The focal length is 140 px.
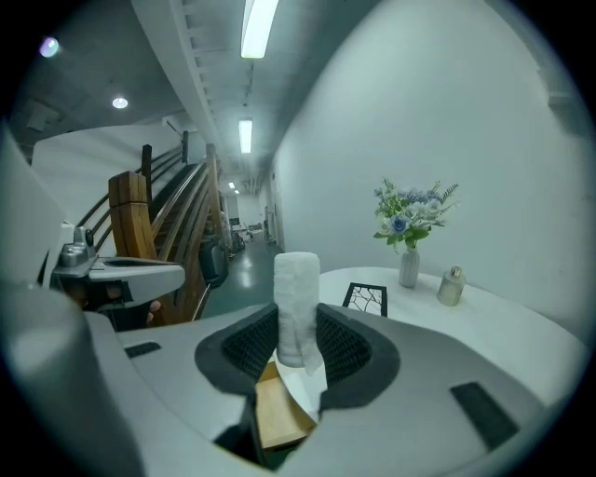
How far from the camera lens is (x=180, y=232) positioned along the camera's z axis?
1.135 meters

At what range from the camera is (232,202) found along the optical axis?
163.79 inches

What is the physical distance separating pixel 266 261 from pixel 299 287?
2.692 m

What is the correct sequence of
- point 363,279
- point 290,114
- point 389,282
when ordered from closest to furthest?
1. point 389,282
2. point 363,279
3. point 290,114

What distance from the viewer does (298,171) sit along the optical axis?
1.600 metres

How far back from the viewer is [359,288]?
1.281 ft

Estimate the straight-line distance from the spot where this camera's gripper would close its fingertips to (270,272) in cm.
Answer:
221.2

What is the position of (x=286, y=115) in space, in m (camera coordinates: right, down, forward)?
(-0.157, -1.840, 1.746)

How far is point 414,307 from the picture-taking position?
0.275 meters

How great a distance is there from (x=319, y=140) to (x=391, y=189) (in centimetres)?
101.1

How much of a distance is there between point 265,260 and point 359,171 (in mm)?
2412

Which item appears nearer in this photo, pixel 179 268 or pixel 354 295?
pixel 179 268

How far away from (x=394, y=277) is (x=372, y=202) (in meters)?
0.400

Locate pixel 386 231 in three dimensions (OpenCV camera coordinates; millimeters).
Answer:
(202, -13, 284)

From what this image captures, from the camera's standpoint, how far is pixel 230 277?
2.107 meters

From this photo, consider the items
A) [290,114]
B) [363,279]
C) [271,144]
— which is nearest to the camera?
[363,279]

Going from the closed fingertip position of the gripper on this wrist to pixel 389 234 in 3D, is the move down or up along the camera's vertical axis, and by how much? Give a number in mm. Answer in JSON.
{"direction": "up", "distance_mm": 60}

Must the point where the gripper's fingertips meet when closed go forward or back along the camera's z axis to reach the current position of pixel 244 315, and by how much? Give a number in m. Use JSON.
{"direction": "back", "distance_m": 0.024}

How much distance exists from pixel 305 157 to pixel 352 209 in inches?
34.52

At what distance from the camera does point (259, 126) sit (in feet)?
6.985

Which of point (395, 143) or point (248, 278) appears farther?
point (248, 278)

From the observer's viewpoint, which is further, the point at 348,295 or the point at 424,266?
the point at 424,266

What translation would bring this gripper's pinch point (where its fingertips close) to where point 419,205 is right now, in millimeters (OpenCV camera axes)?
(291, -127, 155)

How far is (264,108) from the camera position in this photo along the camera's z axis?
1.678 metres

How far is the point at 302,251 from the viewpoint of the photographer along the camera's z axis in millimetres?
1839

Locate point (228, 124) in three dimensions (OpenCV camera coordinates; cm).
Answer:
(-114.2, -189.6, 185.4)

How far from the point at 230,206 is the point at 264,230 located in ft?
4.744
